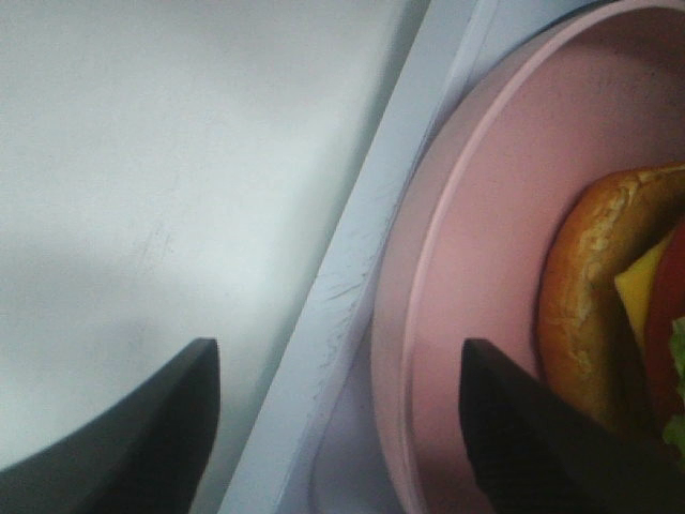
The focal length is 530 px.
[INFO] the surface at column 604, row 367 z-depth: 19.2 cm.
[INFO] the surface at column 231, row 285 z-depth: 19.7 cm.
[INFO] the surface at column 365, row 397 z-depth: 17.9 cm.
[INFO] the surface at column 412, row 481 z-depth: 13.8 cm.
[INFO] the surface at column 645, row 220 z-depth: 19.7 cm.
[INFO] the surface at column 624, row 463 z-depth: 7.3 cm.
